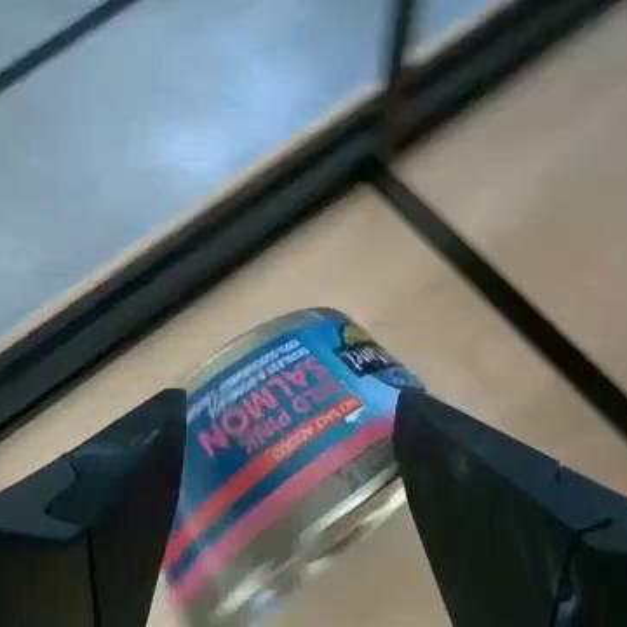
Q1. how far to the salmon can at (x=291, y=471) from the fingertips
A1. ~10 mm

